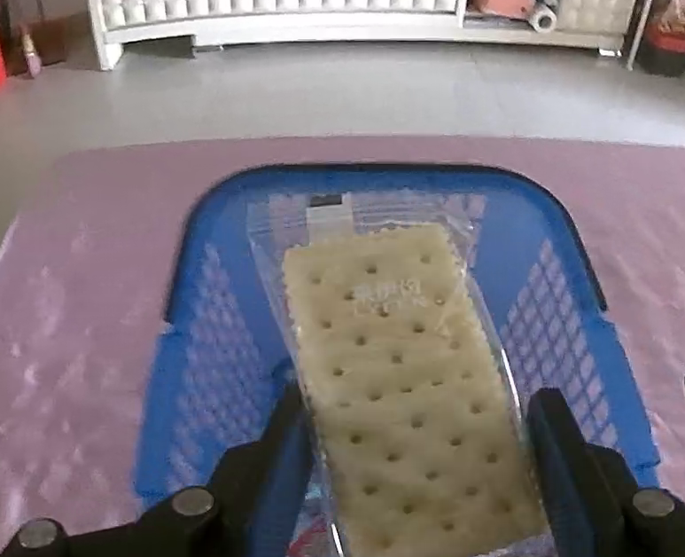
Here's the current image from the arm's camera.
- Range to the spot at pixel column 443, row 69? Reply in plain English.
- The spot at pixel column 443, row 69 is at a depth of 1.44 meters.
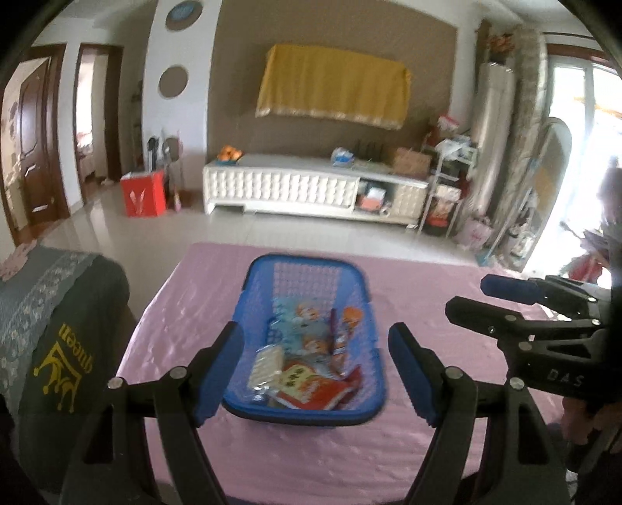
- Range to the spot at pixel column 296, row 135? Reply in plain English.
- The spot at pixel column 296, row 135 is at a depth of 1.69 meters.
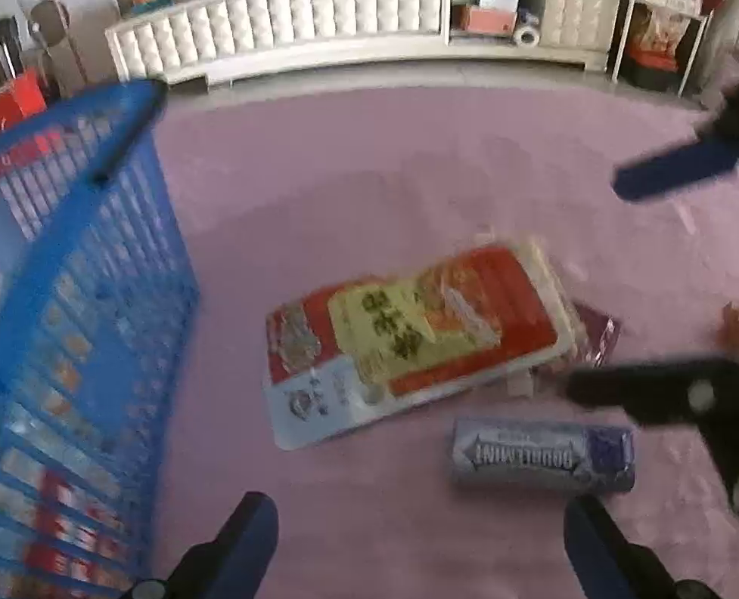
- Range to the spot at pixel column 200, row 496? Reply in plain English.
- The spot at pixel column 200, row 496 is at a depth of 0.18 meters.
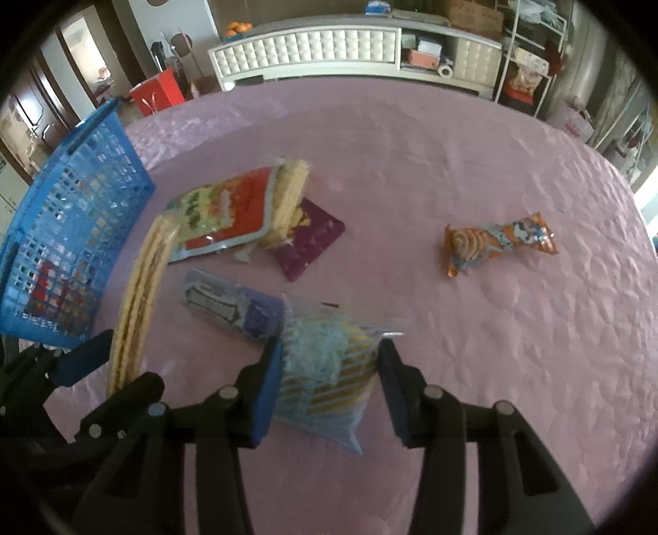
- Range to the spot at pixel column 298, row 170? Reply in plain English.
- The spot at pixel column 298, row 170 is at a depth of 0.19 meters.
